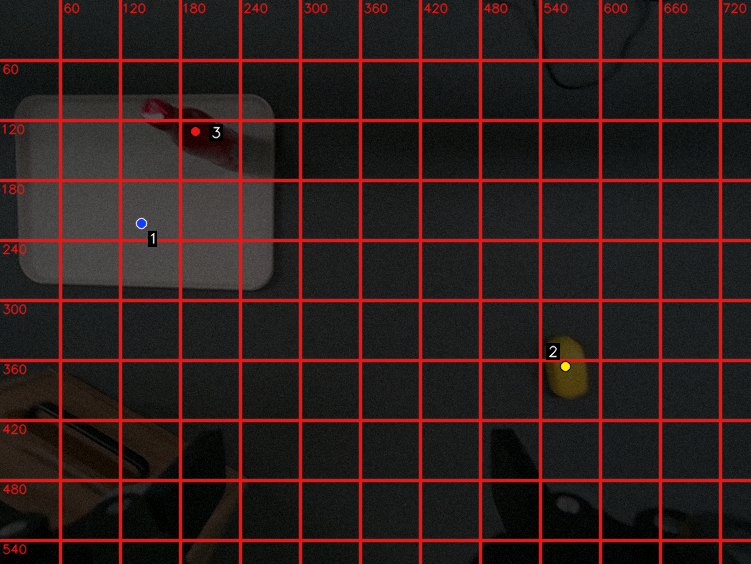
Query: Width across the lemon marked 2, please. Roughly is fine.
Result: 5 centimetres
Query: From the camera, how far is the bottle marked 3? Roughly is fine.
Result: 50 centimetres
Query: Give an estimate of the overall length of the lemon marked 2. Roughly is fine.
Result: 8 centimetres
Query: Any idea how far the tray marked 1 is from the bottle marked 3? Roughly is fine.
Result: 22 centimetres
